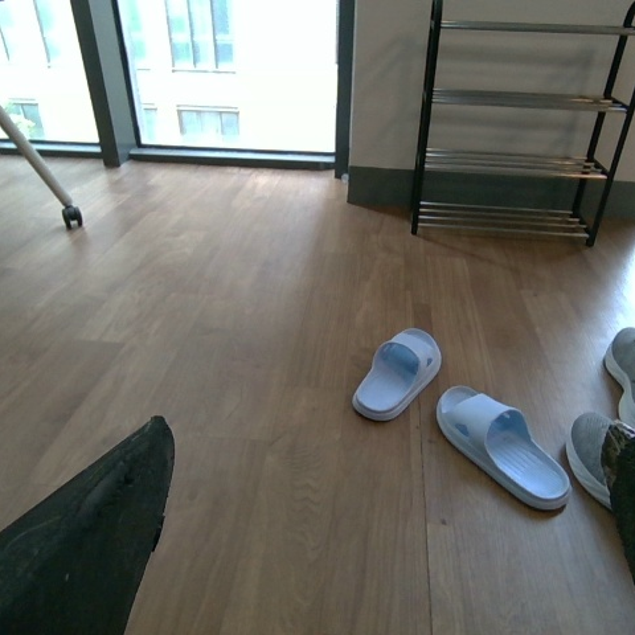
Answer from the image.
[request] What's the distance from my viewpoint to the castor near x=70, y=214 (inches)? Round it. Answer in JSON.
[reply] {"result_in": 59}
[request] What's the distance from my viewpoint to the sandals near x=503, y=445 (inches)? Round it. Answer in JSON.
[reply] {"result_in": 28}
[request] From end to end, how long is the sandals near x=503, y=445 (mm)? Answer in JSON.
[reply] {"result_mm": 221}
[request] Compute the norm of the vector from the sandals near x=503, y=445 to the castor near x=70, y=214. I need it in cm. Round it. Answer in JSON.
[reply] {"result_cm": 133}
